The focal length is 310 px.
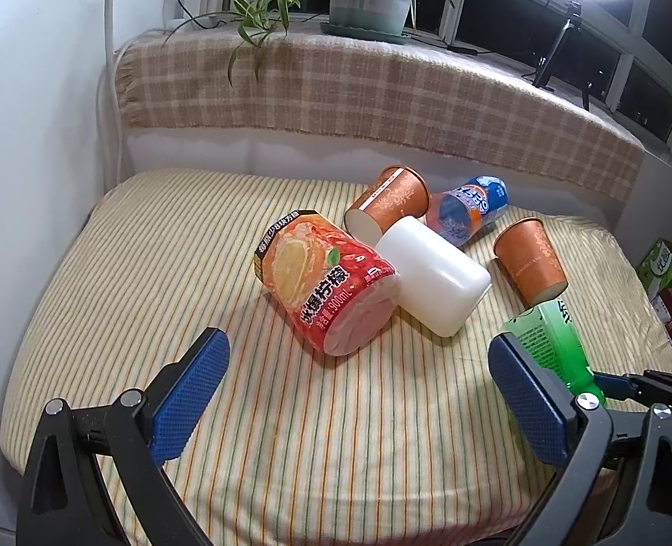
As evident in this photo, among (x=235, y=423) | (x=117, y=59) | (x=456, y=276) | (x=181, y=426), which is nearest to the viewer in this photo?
(x=181, y=426)

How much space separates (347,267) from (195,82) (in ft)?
1.13

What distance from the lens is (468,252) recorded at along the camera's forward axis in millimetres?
354

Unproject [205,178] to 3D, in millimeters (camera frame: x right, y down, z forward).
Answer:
(-189, -131, 409)

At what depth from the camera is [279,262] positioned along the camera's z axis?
22.9 centimetres

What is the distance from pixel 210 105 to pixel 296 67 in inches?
5.11

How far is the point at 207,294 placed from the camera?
27.4 cm

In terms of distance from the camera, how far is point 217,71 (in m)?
0.33

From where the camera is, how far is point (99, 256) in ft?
0.93

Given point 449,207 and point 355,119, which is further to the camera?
point 355,119

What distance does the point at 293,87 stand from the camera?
1.139 ft

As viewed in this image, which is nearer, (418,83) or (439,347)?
(439,347)

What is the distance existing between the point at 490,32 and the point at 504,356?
1.24 meters

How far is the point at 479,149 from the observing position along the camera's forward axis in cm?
39.5

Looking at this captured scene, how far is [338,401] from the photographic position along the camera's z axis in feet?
0.73

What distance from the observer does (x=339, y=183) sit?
43.0 centimetres

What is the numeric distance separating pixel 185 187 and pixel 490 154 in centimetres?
43.9

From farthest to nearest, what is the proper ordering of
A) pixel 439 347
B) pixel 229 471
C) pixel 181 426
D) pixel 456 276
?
pixel 439 347
pixel 456 276
pixel 229 471
pixel 181 426

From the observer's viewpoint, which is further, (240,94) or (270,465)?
(240,94)

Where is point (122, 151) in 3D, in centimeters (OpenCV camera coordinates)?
(-35.3, -18.7, 39.8)

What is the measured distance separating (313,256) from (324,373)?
0.09 meters

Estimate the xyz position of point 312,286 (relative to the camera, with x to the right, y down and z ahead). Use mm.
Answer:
(-15, 9, 205)

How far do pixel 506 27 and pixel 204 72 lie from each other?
1.11 meters
